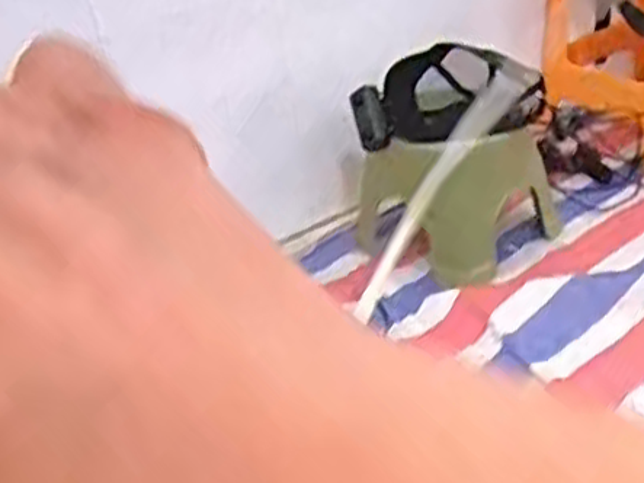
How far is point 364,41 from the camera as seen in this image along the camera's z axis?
73.43 inches

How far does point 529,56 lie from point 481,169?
0.54 meters

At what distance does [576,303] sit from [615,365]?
164mm

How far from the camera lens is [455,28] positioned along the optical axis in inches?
75.68

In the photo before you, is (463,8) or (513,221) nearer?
(513,221)

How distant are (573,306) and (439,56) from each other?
0.48 meters

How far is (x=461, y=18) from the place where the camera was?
75.45 inches

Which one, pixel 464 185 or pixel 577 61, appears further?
pixel 577 61

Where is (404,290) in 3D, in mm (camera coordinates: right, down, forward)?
(146, 86, 1572)

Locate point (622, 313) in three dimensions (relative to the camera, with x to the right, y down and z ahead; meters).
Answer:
(0.466, 0.111, 1.391)

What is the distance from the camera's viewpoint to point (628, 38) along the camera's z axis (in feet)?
6.64

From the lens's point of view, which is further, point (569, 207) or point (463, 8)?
point (463, 8)

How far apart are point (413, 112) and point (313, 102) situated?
0.36 meters

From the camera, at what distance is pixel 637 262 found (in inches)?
62.73

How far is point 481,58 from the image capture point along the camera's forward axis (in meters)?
1.57

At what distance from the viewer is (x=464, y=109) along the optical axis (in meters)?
1.59

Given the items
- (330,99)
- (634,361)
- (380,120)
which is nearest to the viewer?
(634,361)

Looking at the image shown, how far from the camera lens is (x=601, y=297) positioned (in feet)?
4.74

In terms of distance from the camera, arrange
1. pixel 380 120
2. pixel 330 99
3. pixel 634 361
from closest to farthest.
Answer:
pixel 634 361 < pixel 380 120 < pixel 330 99

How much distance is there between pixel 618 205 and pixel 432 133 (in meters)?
0.40

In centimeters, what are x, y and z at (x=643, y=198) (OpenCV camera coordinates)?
(60.5, -8.1, 169.2)

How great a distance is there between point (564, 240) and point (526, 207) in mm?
96

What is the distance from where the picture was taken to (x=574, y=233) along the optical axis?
1.66 metres
